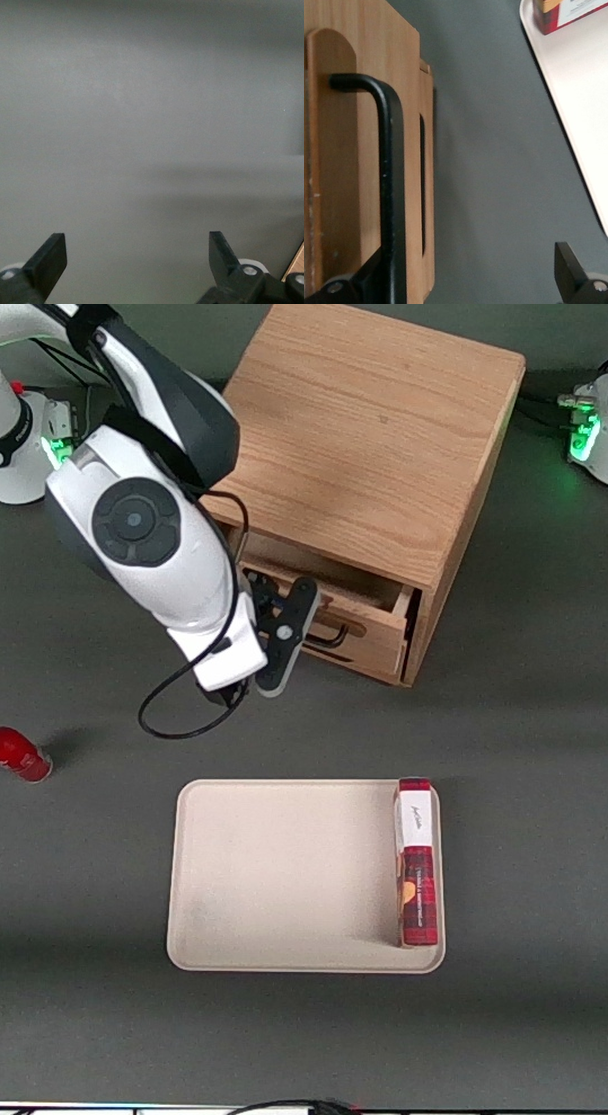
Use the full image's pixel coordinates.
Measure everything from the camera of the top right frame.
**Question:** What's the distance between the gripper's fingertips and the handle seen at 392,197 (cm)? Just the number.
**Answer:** 5.8

